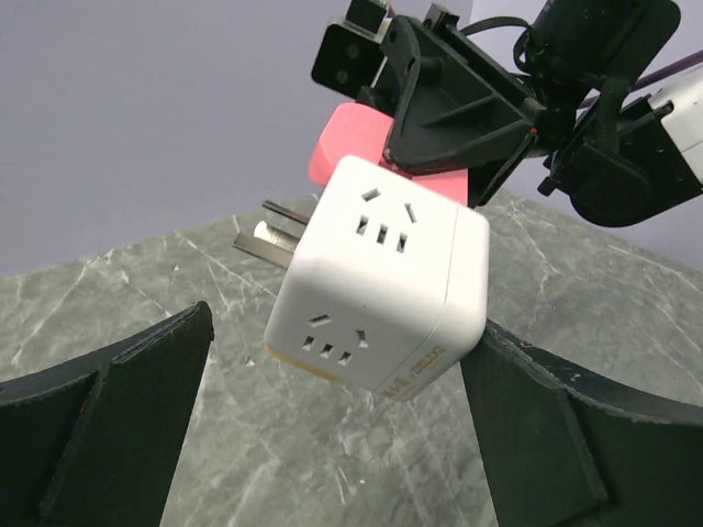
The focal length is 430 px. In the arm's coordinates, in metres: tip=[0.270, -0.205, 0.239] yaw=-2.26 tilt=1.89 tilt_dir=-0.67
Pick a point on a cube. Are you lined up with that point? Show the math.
Cube: at (374, 295)
Spot straight below the gripper: (333, 317)
Offset right in the picture ≈ 0.011 m
Offset up in the picture ≈ -0.023 m (as if seen from straight overhead; perspective puts the point's pixel above the landing spot)
Picture right, in the arm's axes = (cos(yaw), sin(yaw)) = (cos(-2.26), sin(-2.26)) = (-0.636, -0.772)
Picture up, in the arm's axes = (-sin(yaw), cos(yaw)) = (0.772, -0.636)
Move = offset right × picture right + offset up × picture up = 0.011 × (-0.636, -0.772) + (-0.023) × (0.772, -0.636) = (-0.025, 0.006) m
Goal = tip + move = (0.270, -0.205) + (-0.025, 0.006) = (0.245, -0.199) m
Length of the move = √((-0.025)² + 0.006²) = 0.026 m
Lined up (within 0.02 m)? 0.026 ≥ 0.02, so no
